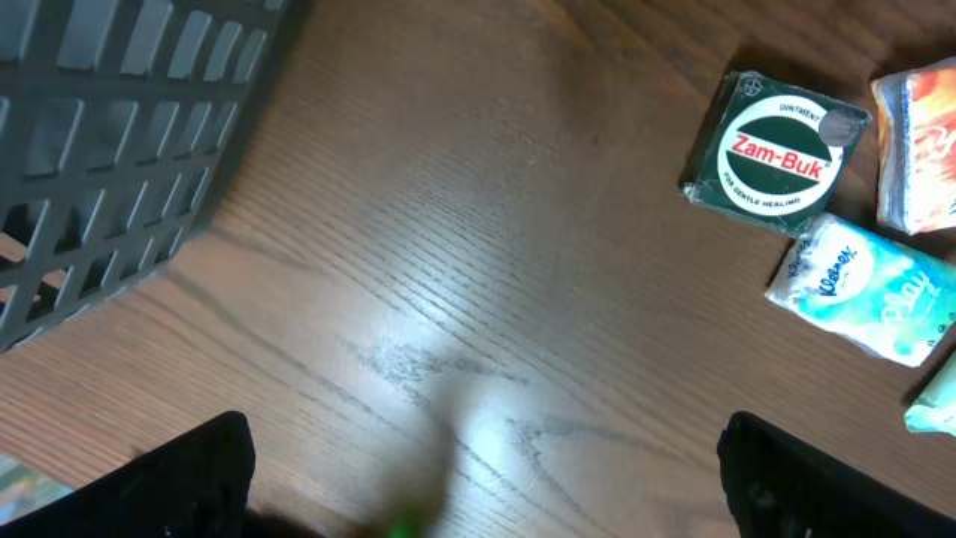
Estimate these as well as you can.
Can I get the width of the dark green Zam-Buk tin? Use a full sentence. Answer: To fit around the dark green Zam-Buk tin, the fingers should spread 65 mm.
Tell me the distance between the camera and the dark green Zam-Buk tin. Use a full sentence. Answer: The camera is separated from the dark green Zam-Buk tin by 230 mm.
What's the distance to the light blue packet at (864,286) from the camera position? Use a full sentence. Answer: The light blue packet at (864,286) lies at roughly 233 mm from the camera.
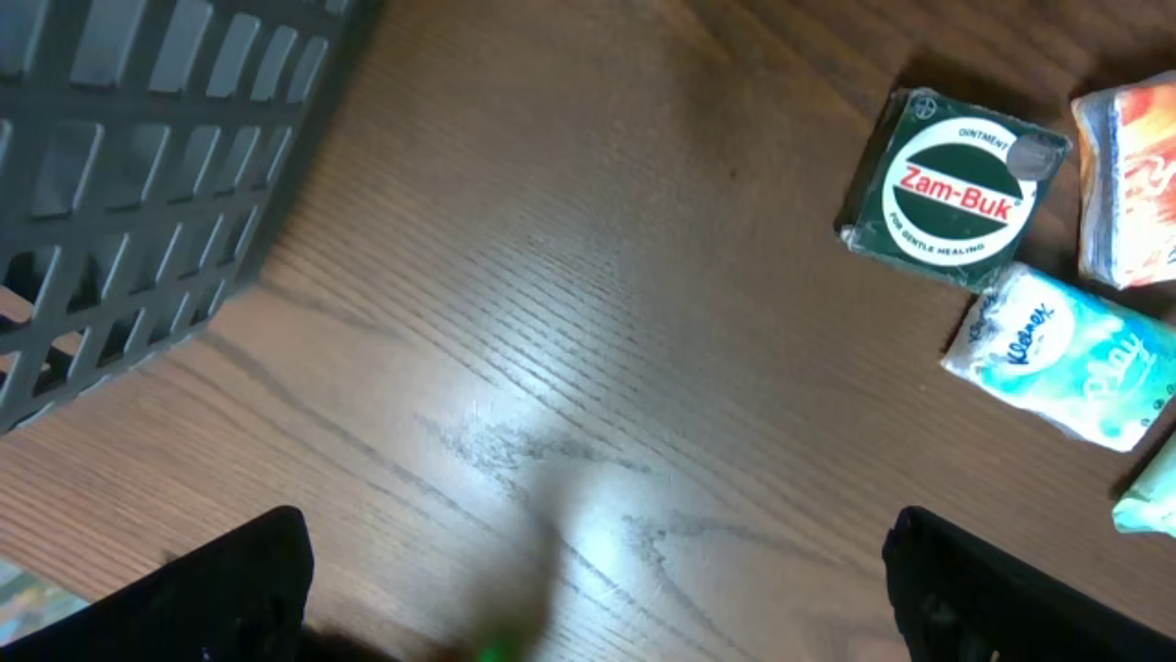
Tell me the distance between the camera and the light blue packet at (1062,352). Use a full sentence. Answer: The camera is separated from the light blue packet at (1062,352) by 233 mm.
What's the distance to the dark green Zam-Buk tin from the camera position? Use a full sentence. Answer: The dark green Zam-Buk tin lies at roughly 226 mm from the camera.
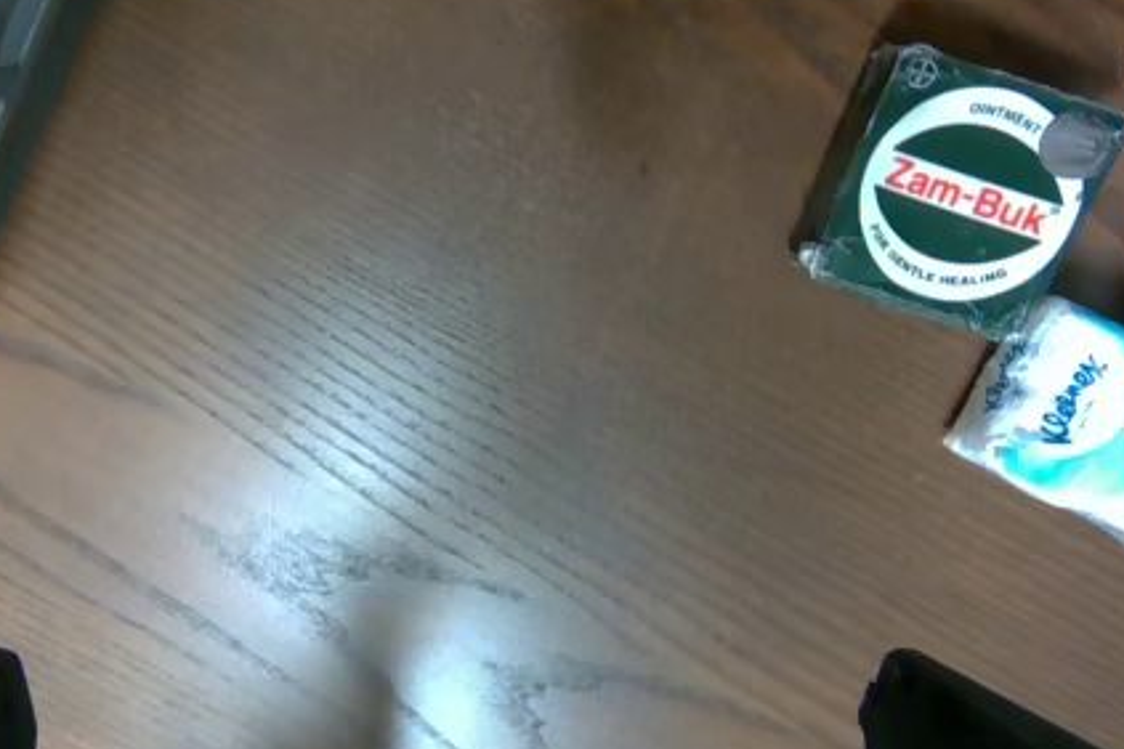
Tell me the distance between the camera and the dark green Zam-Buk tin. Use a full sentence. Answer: The camera is separated from the dark green Zam-Buk tin by 226 mm.
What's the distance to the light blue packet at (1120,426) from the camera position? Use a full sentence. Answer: The light blue packet at (1120,426) lies at roughly 233 mm from the camera.
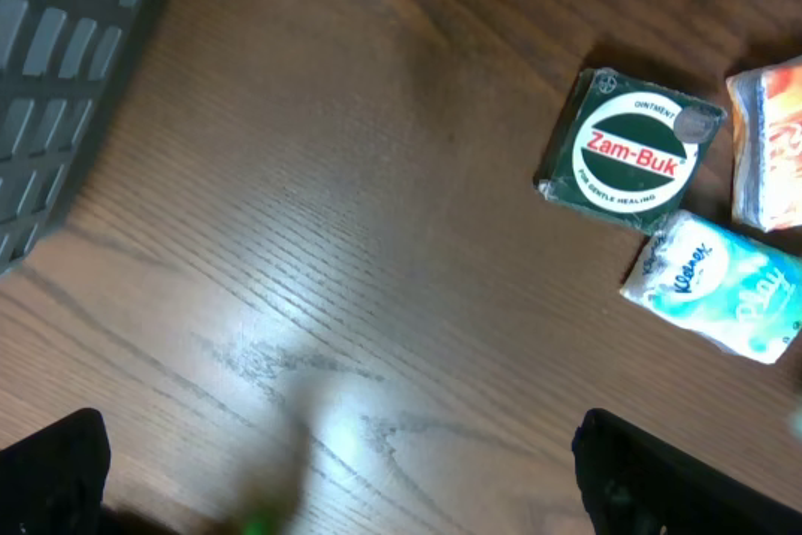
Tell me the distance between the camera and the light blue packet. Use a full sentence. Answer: The camera is separated from the light blue packet by 233 mm.
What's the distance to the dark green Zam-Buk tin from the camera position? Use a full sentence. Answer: The dark green Zam-Buk tin lies at roughly 226 mm from the camera.
